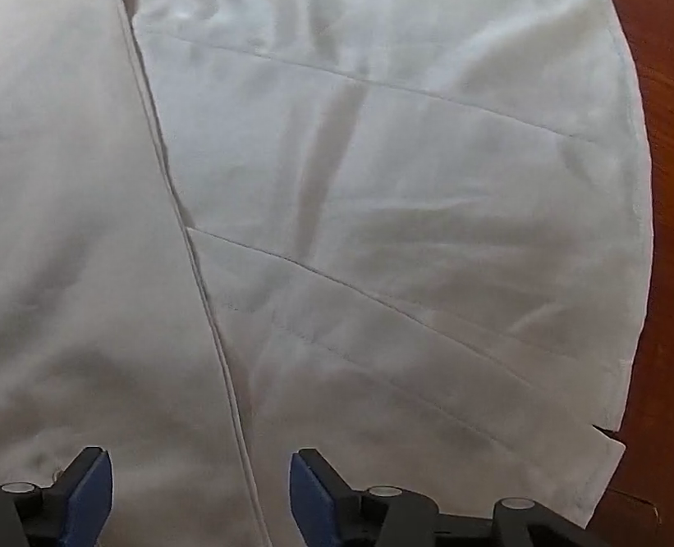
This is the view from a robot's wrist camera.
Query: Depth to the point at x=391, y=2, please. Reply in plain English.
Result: It's 36.1 cm away.
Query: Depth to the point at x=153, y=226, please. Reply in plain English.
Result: Maybe 30.9 cm.
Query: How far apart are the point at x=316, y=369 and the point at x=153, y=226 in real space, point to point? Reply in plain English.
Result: It's about 11.0 cm.
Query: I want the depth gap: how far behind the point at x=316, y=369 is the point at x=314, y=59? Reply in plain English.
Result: by 5.8 cm
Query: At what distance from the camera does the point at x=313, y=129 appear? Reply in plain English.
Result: Somewhere near 33.0 cm.
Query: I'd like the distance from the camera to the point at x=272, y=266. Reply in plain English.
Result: 30.4 cm from the camera.
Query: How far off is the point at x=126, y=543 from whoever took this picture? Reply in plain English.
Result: The camera is 25.4 cm from the point at x=126, y=543.
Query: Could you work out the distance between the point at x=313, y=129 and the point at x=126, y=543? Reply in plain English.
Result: About 23.0 cm, straight-line.
